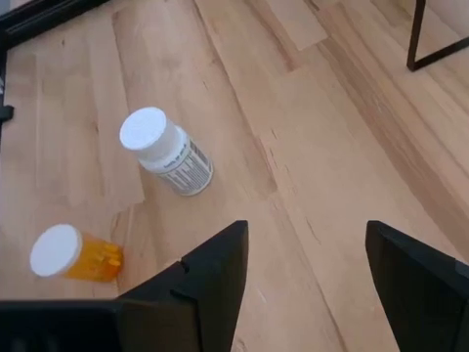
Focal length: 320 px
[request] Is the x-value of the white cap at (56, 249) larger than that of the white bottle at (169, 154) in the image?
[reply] No.
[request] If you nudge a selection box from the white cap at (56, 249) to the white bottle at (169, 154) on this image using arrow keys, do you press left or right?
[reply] Right.
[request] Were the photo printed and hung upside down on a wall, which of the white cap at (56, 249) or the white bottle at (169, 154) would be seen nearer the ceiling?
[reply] The white cap.
